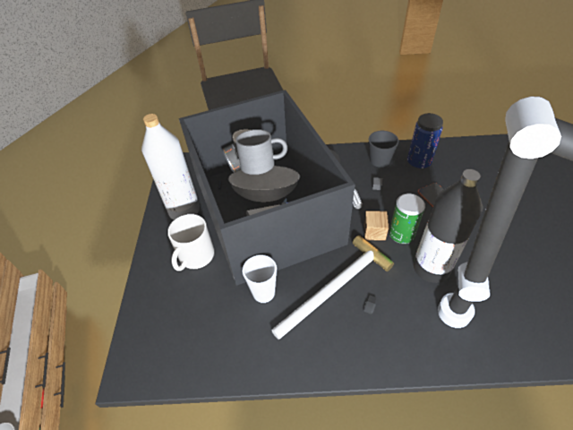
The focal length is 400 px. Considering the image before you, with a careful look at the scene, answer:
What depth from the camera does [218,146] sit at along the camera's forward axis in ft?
3.723

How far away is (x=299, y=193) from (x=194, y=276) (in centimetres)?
37.3

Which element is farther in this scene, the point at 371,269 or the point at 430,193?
the point at 430,193

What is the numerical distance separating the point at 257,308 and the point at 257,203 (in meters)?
0.321

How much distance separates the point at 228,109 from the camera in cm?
106.1

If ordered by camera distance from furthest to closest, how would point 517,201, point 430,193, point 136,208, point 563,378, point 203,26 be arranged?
point 136,208 > point 203,26 > point 430,193 > point 563,378 > point 517,201

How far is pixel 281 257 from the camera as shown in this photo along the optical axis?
94.7 centimetres

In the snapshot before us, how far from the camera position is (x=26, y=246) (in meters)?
2.201

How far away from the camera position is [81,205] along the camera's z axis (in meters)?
2.383

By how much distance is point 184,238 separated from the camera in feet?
3.367

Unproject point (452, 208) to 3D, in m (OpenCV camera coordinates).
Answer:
(0.318, -0.013, 0.762)

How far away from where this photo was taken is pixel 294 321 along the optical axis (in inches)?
34.23

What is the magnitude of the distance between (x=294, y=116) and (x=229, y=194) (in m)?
0.287

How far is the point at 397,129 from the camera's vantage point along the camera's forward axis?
8.873 ft

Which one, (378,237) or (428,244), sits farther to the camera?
(378,237)

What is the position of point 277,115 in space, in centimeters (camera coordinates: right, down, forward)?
(-2.4, -28.5, 113.5)

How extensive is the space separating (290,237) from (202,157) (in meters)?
0.406
